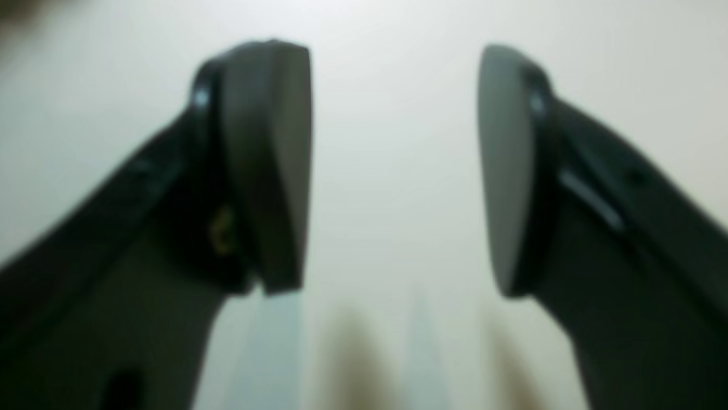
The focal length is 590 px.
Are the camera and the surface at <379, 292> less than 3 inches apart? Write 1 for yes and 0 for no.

0

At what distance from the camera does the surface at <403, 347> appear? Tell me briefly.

Looks like 6.7 inches.

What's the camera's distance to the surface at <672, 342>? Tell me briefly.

Roughly 2.5 inches.

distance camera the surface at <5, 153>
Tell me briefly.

6.9 inches from the camera.

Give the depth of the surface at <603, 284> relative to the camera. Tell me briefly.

3.0 inches or so.

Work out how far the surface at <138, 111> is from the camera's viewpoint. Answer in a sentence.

Its depth is about 7.0 inches.

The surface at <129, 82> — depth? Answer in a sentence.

I'd say 7.0 inches.

